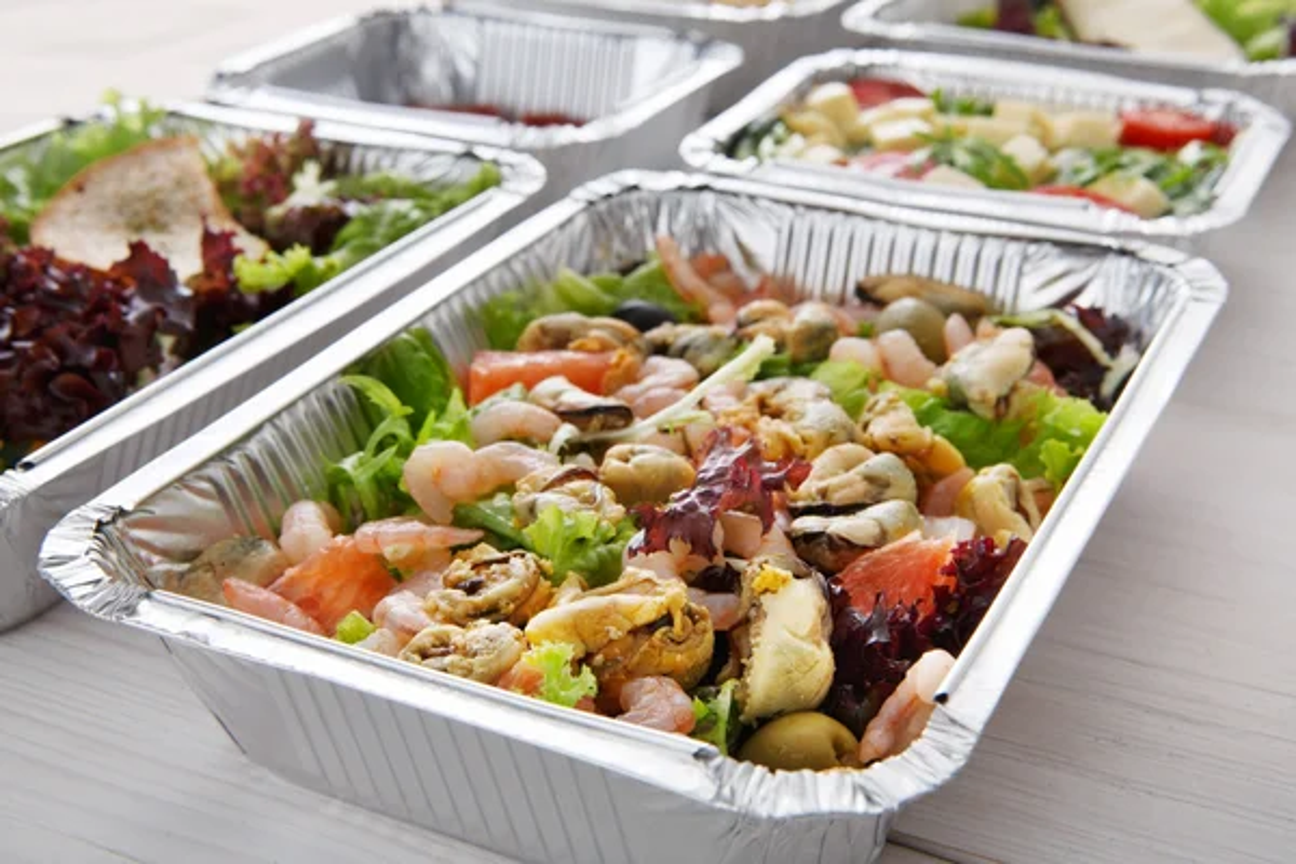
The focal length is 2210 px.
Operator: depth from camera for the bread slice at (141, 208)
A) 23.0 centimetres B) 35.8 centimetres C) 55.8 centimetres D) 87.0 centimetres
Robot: C)
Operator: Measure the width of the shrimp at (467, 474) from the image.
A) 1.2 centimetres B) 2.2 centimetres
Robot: A)
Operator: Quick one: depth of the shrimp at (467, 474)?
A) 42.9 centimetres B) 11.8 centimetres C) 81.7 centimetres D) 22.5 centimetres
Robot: A)
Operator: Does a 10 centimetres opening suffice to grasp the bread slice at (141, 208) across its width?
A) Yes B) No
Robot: A)
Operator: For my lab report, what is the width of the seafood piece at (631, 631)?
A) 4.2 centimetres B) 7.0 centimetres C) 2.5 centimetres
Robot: C)
